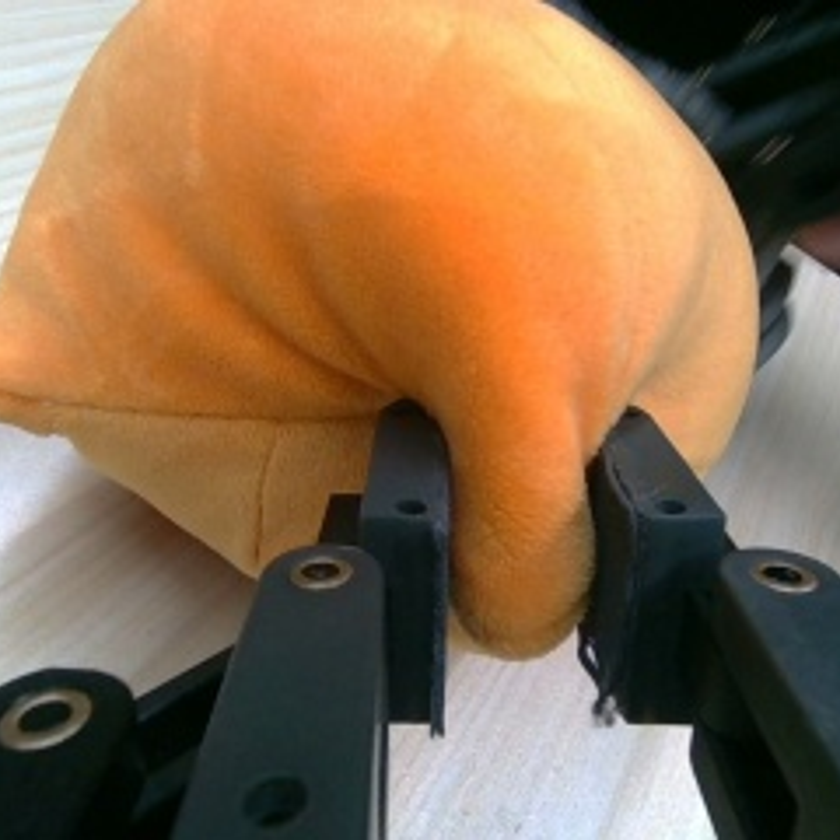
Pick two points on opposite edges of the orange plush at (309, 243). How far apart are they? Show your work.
Real size ≈ 10.4 cm
Edges: (63, 114), (716, 458)
Apparent size = √((716 - 63)² + (458 - 114)²) = 738 px
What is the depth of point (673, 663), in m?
0.078
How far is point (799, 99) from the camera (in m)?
0.178
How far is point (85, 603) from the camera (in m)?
0.142
